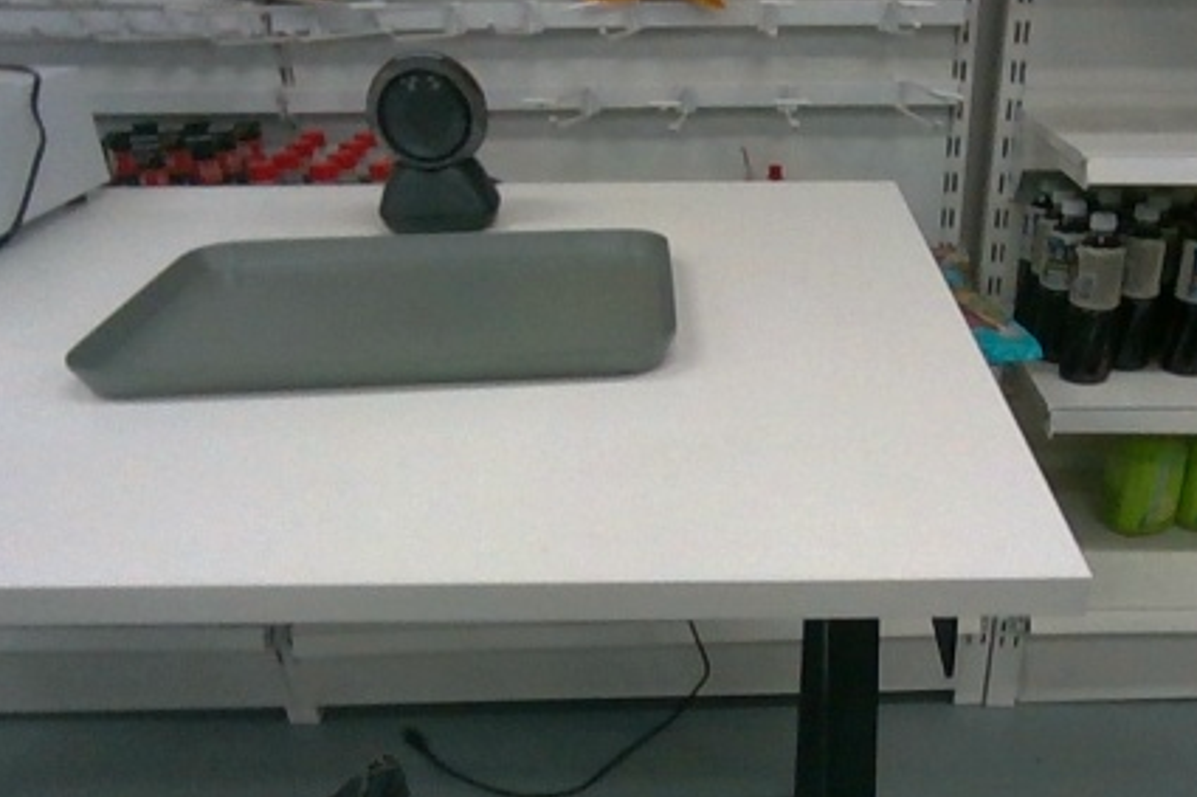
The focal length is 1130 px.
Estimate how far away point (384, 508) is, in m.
0.526
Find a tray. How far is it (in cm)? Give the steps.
Position in the image: (195, 316)
Edge pixels: (103, 323), (672, 298)
Size in pixels = √((672 - 103)² + (323 - 298)²) = 570 px
True size ≈ 35.2 cm
Distance = focal length × true size / size in pixels = 1130 × 35.2 / 570 = 69.8 cm
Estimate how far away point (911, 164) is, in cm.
156.1
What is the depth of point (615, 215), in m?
0.972
